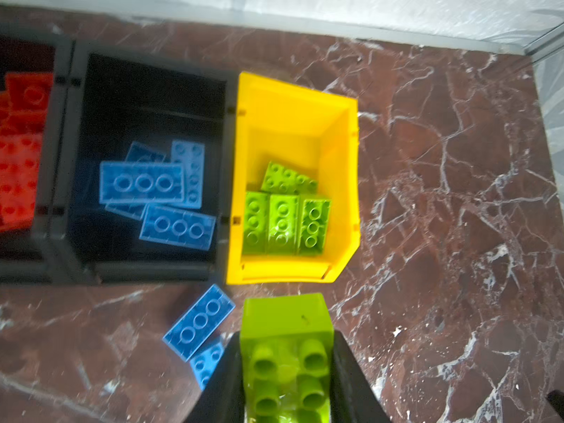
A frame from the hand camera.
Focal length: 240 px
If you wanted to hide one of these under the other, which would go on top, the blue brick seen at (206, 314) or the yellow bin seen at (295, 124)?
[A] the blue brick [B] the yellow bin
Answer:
B
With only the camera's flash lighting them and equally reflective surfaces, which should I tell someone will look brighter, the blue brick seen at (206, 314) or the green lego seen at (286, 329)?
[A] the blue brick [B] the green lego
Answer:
B
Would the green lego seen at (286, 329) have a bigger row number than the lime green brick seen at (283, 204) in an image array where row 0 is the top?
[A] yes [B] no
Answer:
A
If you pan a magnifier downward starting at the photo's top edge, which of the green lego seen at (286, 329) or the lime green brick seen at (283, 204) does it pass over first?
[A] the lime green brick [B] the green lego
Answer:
A
